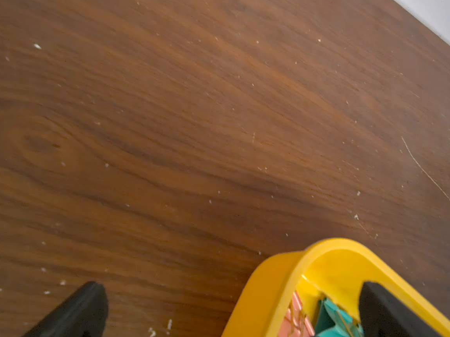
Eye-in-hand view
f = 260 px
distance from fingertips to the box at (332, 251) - 103 millimeters
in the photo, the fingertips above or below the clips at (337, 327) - above
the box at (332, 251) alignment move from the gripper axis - right: 67 millimeters, then down: 50 millimeters
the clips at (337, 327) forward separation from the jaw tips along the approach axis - 58 millimeters
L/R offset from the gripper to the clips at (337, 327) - right: 84 millimeters
